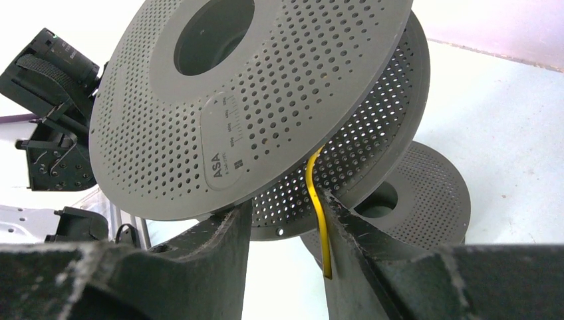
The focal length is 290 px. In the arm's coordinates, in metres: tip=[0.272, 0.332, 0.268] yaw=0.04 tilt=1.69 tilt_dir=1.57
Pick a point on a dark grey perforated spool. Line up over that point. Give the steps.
Dark grey perforated spool: pixel (365, 149)
Where the gripper would land: (283, 194)
Offset right in the picture: about 0.046 m
Offset up in the picture: about 0.007 m
Picture right, in the arm's axes = (cos(yaw), sin(yaw)) = (cos(0.04), sin(0.04)) = (0.999, 0.040)
Picture up, in the arm's axes = (-sin(yaw), cos(yaw)) = (-0.040, 0.999)
Move = offset right * picture right + offset up * picture up = 0.046 * (0.999, 0.040) + 0.007 * (-0.040, 0.999) = (0.046, 0.009) m
New position = tip + move = (0.272, 0.332) + (0.046, 0.009) = (0.318, 0.341) m
Distance to move = sqrt(0.046^2 + 0.009^2) = 0.047 m
Already lined up (within 0.02 m)? 0.047 >= 0.02, so no
